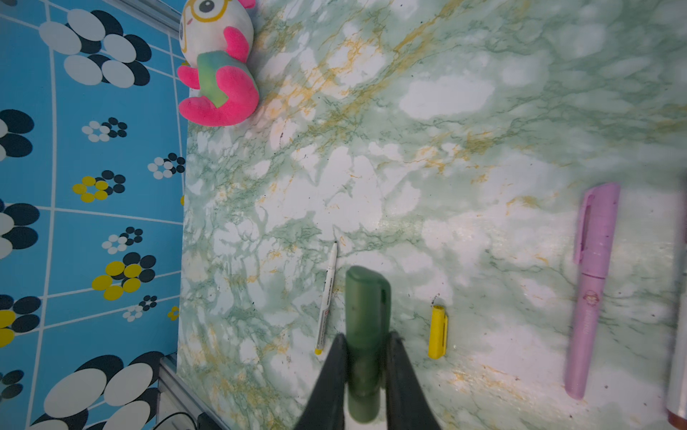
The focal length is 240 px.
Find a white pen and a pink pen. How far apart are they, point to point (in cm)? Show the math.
White pen: pixel (332, 254), depth ≈ 28.2 cm
Pink pen: pixel (595, 223), depth ≈ 15.7 cm
Offset in the image plane ≈ 19.1 cm
Depth offset = 28.2 − 15.7 = 12.5 cm
Straight-line distance = √(offset in the image plane² + depth offset²) = √(19.1² + 12.5²) = 22.8 cm
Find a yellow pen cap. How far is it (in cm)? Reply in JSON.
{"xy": [440, 320], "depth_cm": 20.9}
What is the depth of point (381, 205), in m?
0.254
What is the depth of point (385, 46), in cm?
25.7
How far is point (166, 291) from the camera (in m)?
0.571
